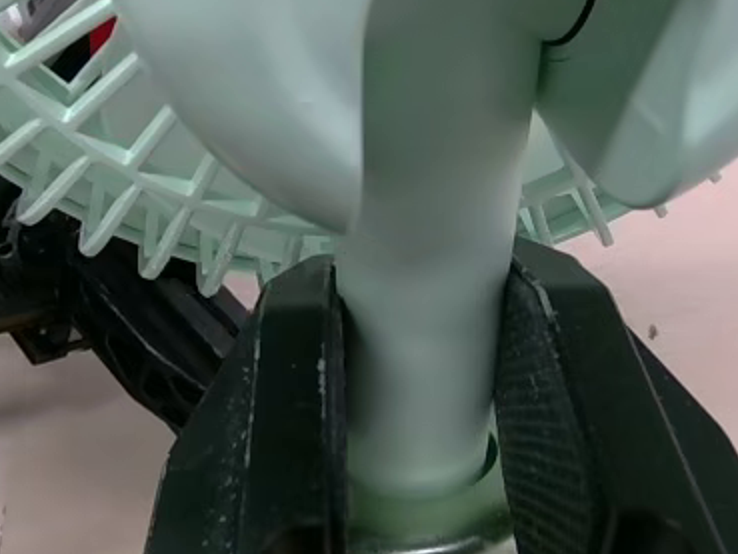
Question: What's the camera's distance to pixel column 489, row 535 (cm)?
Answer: I'd say 9.8 centimeters.

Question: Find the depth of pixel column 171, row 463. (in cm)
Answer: Approximately 6.6 centimeters.

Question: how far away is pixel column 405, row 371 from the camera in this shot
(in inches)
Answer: 3.3 inches, roughly.

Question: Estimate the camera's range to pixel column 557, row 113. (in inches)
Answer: That's 2.6 inches.

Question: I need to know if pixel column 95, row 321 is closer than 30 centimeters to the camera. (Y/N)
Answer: Y

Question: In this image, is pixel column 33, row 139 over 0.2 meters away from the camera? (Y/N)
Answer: N

